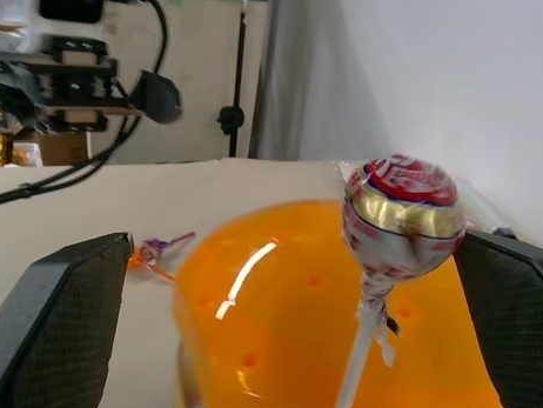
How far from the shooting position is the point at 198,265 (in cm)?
17.8

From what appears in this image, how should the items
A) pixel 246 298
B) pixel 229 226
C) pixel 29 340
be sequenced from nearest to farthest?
pixel 29 340 < pixel 246 298 < pixel 229 226

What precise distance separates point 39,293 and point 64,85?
9.34 inches

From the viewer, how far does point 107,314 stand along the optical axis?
0.281 feet

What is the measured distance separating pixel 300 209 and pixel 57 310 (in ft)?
0.477

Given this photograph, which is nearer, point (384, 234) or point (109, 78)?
point (384, 234)

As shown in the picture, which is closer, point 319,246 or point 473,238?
point 473,238

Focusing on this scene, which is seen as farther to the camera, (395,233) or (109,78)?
(109,78)

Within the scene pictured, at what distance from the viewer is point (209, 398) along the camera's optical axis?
14.3cm

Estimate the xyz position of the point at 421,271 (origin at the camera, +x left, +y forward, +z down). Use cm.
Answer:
(-2.9, 9.0, 1.3)

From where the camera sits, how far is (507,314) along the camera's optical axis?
7.9 cm

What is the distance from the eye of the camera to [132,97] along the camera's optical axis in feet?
0.935

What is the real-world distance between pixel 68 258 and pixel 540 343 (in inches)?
3.01

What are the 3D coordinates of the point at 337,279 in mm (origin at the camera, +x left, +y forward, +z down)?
(-22, 154, 25)

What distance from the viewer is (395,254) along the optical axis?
8.7 centimetres

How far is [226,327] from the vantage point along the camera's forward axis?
148 millimetres

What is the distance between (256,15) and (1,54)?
0.908 meters

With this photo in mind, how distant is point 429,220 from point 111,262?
2.36 inches

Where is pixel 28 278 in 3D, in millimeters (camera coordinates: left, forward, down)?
(38, 72, 12)

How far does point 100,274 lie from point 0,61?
0.826ft

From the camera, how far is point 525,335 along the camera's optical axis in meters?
0.074

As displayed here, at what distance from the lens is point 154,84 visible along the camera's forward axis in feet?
0.908

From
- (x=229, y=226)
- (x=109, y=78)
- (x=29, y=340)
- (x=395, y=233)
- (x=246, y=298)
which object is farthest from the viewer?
(x=109, y=78)
